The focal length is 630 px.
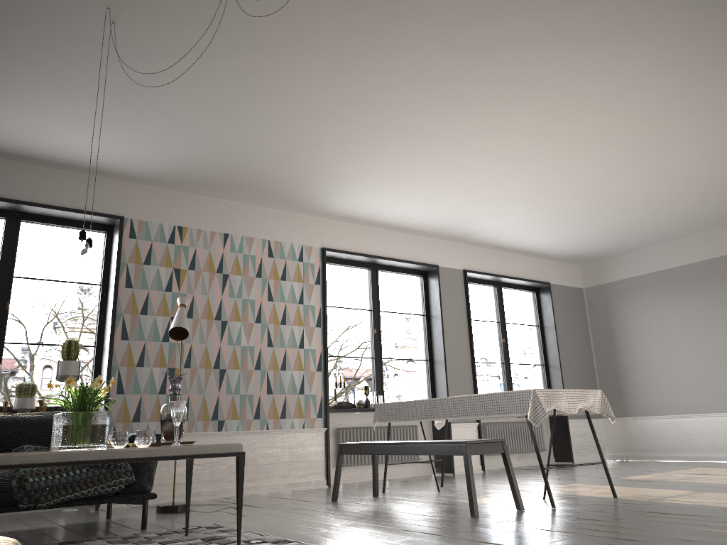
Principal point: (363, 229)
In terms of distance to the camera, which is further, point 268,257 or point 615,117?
point 268,257

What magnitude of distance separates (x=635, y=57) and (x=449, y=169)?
2196 millimetres

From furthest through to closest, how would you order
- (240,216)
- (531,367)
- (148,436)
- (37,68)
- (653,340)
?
1. (531,367)
2. (653,340)
3. (240,216)
4. (37,68)
5. (148,436)

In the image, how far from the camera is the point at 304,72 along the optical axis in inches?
177

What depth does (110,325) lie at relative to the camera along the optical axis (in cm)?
578

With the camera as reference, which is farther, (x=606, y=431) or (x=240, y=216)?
(x=606, y=431)

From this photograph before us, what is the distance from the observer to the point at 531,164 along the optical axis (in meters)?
6.22

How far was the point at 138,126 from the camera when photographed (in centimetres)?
517

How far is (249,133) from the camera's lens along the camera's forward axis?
5.35 m

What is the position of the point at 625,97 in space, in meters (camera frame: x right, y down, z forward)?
(2.09, -1.05, 5.01)

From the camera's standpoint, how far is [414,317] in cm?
4867

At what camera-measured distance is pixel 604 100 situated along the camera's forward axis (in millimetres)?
5043

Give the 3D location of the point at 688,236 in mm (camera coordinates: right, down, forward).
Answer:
(4604, 100, 8903)

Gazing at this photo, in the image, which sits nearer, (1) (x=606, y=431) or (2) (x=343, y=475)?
(2) (x=343, y=475)

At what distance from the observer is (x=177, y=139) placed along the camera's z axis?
17.7 ft

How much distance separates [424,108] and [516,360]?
52.0 m

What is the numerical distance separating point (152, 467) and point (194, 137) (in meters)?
2.67

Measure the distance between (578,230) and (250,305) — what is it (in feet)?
14.8

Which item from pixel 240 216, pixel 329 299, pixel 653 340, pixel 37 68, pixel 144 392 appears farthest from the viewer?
pixel 329 299

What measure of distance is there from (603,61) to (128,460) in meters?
3.94

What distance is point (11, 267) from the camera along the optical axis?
5.62 metres

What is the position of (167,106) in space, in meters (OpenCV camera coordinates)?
(-1.52, -0.95, 4.88)

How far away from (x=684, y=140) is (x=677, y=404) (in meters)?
4.54
